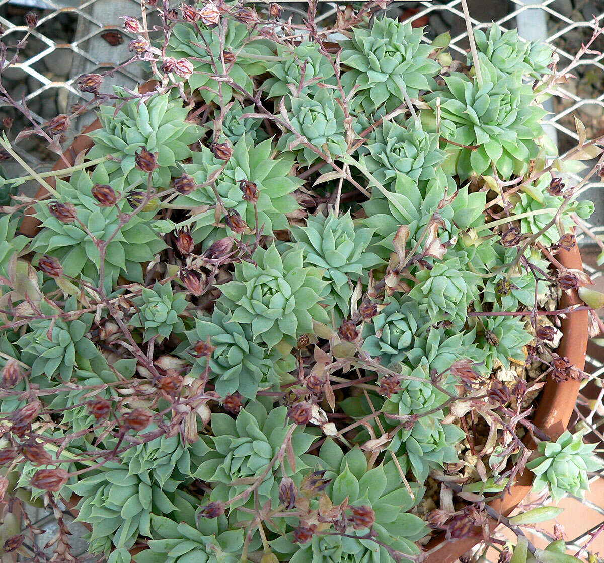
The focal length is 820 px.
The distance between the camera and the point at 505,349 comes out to 39.8cm.
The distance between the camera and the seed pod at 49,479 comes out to 31.6cm.
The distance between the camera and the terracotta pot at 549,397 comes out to 41.4cm.
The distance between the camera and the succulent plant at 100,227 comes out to 39.4cm.
